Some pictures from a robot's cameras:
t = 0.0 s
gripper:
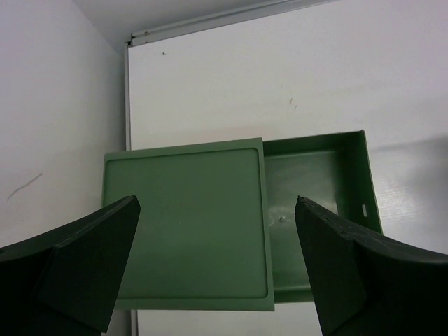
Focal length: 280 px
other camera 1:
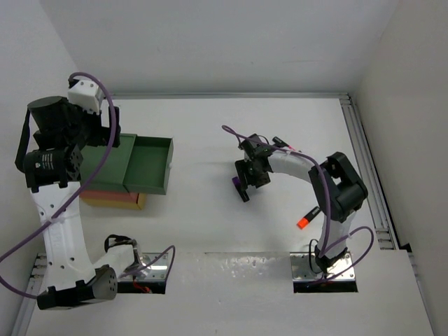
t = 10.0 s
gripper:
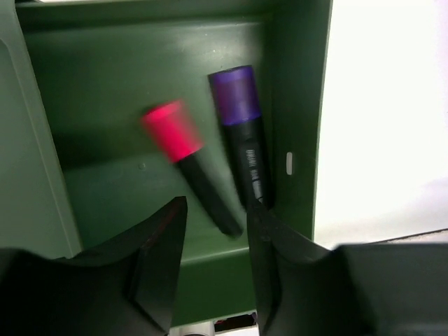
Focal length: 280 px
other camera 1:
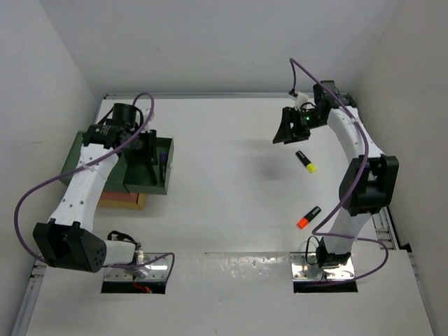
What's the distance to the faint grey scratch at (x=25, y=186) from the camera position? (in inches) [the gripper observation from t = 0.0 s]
16.5 inches

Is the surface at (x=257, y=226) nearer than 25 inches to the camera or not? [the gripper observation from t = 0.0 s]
Yes

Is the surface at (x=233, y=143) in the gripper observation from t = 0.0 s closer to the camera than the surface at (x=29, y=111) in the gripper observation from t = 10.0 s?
No

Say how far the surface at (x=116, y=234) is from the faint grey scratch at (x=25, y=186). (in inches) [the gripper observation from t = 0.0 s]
15.7 inches

